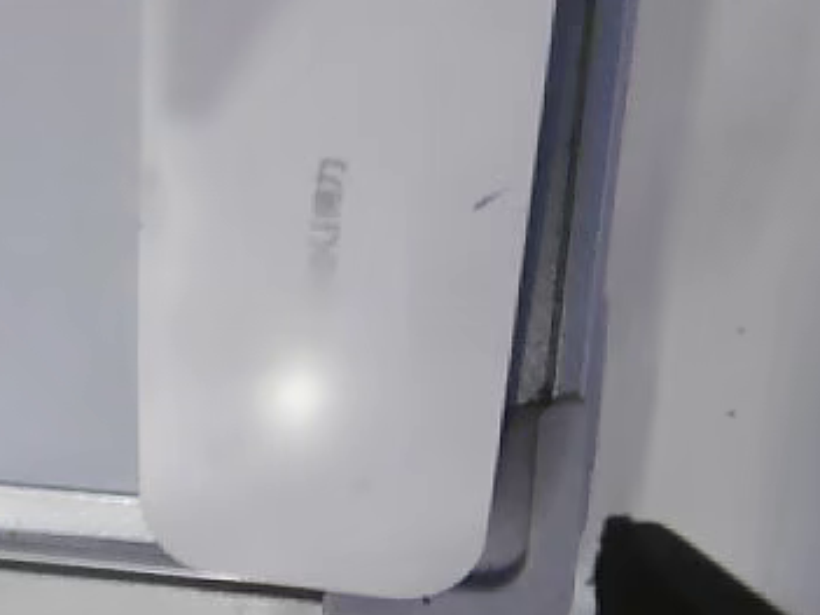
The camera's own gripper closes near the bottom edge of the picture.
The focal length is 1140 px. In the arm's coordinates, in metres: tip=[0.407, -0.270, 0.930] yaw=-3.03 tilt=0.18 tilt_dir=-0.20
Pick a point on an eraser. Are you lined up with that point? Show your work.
Eraser: pixel (339, 188)
Going straight down, the gripper lands at: (323, 363)
Gap right in the image ≈ 0.001 m
Gap up in the image ≈ 0.029 m
Image right, in the arm's axes = (cos(yaw), sin(yaw)) = (cos(-3.03), sin(-3.03)) = (-0.994, -0.111)
Image up, in the arm's axes = (-sin(yaw), cos(yaw)) = (0.111, -0.994)
Move = gap right × image right + gap up × image up = 0.001 × (-0.994, -0.111) + 0.029 × (0.111, -0.994) = (0.002, -0.029) m
Goal = tip + move = (0.407, -0.270) + (0.002, -0.029) = (0.409, -0.299) m
Distance to move = √(0.002² + (-0.029)²) = 0.029 m
Lined up (within 0.02 m)? 0.029 ≥ 0.02, so no
